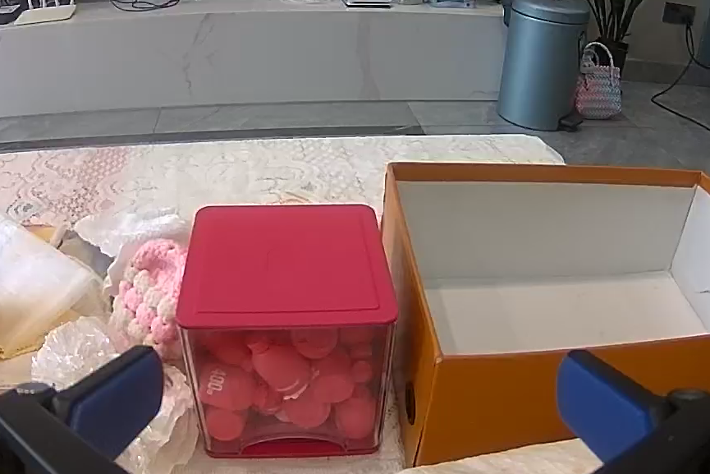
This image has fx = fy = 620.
Q: How much does the red-lidded box at (287, 311) measure along its longest side?
[A] 153.9 centimeters [B] 72.3 centimeters [C] 16.0 centimeters [D] 34.0 centimeters
A: [C]
Q: Edge to edge, how wide is the red-lidded box at (287, 311)?
[A] 11.2 centimeters [B] 28.9 centimeters [C] 18.0 centimeters
A: [A]
Q: What's the camera's distance to the orange box at (515, 267)?
[A] 11.9 centimeters [B] 25.1 centimeters [C] 52.7 centimeters [D] 5.7 centimeters
A: [C]
